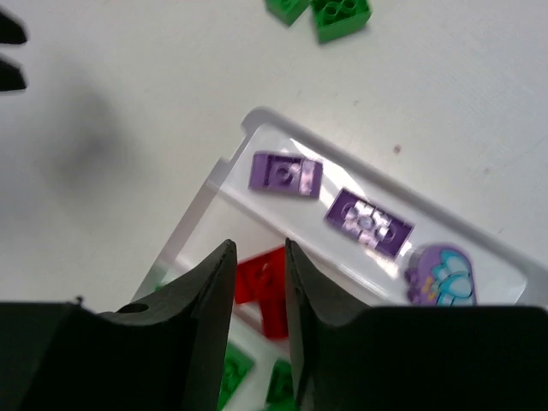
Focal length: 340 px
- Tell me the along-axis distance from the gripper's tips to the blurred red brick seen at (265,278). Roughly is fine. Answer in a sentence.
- The forward offset of the blurred red brick seen at (265,278) from the gripper's fingertips along the approach axis is 4 centimetres.
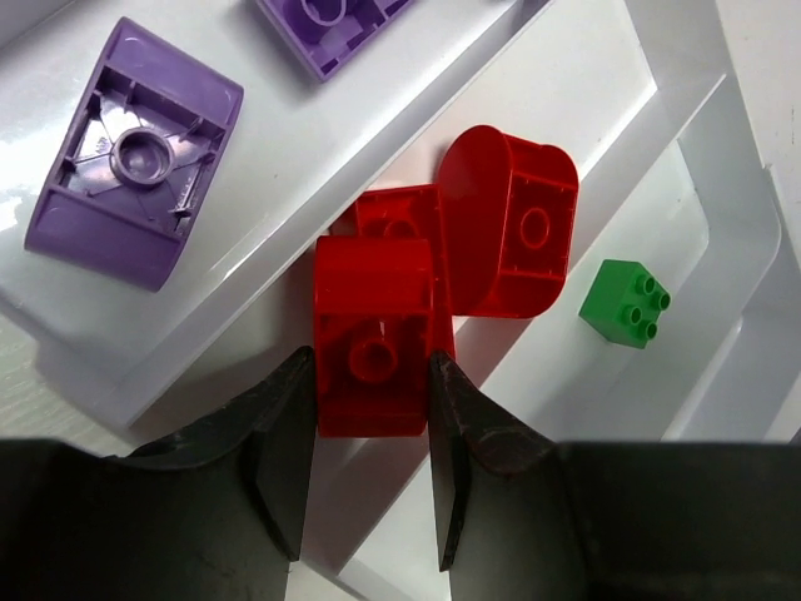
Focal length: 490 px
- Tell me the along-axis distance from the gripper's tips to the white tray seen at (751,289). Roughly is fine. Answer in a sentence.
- The forward offset of the white tray seen at (751,289) from the gripper's fingertips along the approach axis is 8 centimetres.
